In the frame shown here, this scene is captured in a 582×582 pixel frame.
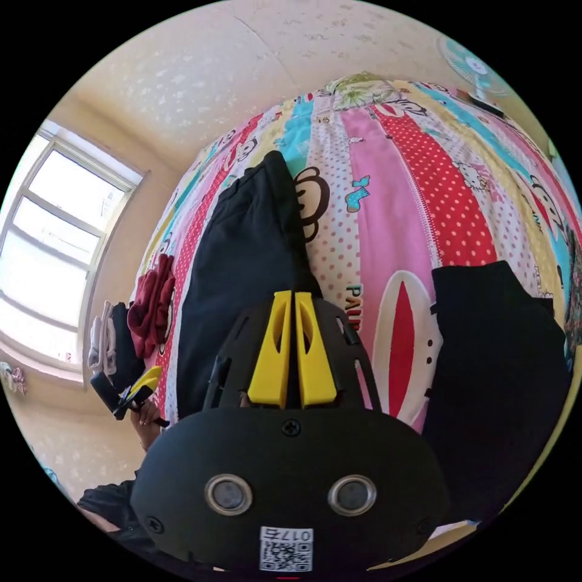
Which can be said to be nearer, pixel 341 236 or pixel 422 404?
pixel 422 404

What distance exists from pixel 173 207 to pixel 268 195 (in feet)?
3.262

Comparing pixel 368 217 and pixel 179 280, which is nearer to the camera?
pixel 368 217

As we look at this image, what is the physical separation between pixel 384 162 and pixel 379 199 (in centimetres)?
13.6

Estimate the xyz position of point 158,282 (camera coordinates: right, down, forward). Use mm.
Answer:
(-533, -53, 555)

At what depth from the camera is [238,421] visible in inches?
1.80

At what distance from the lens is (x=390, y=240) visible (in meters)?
0.256

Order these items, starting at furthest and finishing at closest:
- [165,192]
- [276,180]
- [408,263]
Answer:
1. [165,192]
2. [276,180]
3. [408,263]

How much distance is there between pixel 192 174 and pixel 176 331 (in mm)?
1204

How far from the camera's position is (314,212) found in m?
0.346

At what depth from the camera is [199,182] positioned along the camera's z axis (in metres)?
0.800

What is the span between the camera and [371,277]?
0.847 feet

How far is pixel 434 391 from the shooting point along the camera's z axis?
16.3cm

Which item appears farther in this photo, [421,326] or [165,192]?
[165,192]

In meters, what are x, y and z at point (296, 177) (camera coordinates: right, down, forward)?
(0.009, -0.330, 0.409)

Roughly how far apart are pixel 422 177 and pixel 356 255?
0.249 metres

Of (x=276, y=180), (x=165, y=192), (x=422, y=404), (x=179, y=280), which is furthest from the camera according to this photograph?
(x=165, y=192)

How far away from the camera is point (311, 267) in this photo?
1.032 ft

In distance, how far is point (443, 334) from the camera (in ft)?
0.586

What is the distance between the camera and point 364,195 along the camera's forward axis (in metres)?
0.301

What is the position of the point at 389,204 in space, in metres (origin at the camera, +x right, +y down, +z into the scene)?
(0.186, -0.177, 0.271)

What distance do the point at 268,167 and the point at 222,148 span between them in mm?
918

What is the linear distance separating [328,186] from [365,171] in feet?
0.321
